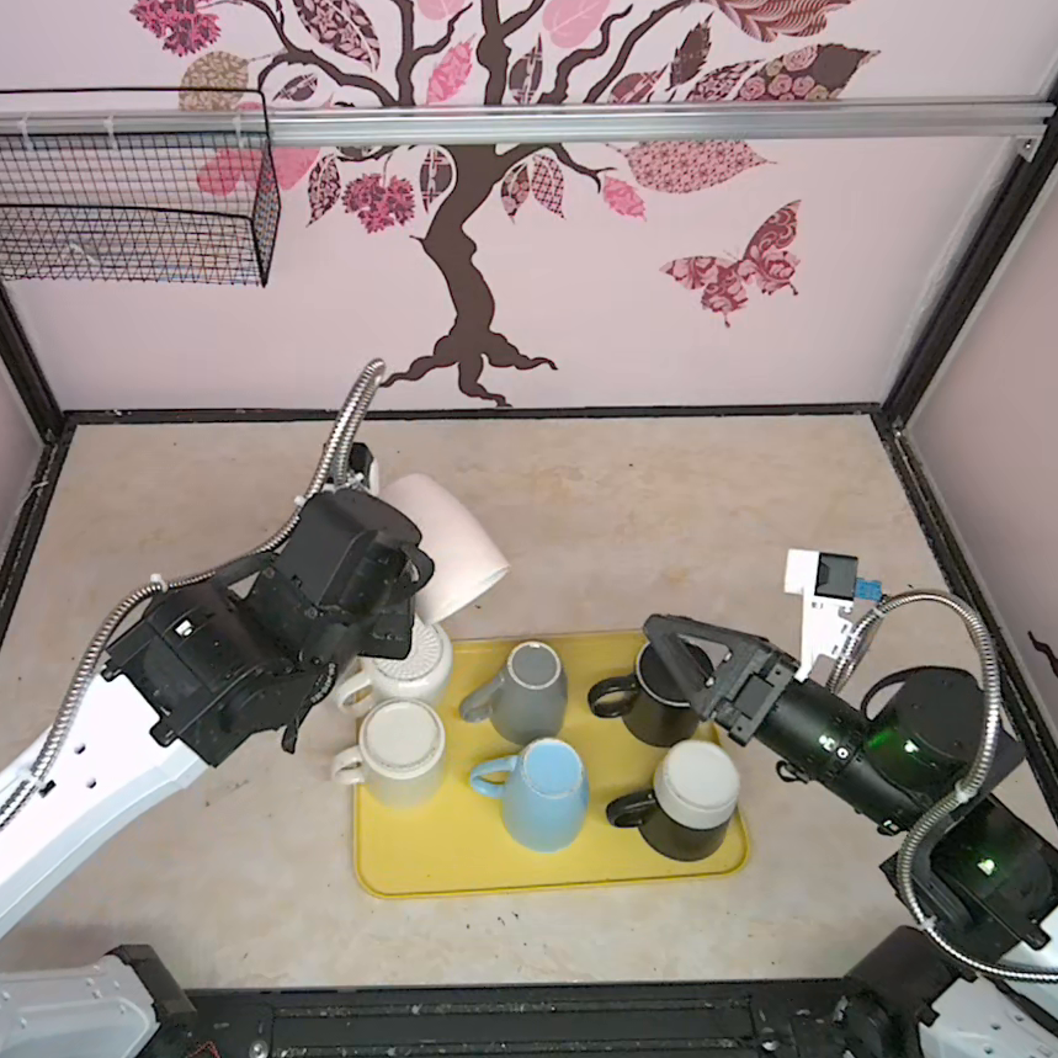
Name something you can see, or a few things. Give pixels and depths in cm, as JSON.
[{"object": "white mug red interior", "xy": [398, 743], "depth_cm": 85.1}, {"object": "black mug white base", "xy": [691, 803], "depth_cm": 78.9}, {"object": "black wire basket", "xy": [46, 175], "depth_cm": 96.0}, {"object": "grey mug", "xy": [524, 705], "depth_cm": 88.0}]
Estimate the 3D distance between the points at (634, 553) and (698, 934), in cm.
42.6
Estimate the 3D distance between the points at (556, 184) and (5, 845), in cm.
88.1
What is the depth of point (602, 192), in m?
1.046
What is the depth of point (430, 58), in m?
0.916
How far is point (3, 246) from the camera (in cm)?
108.3
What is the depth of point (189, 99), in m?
0.941
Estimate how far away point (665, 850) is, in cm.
85.8
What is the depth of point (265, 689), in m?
0.453
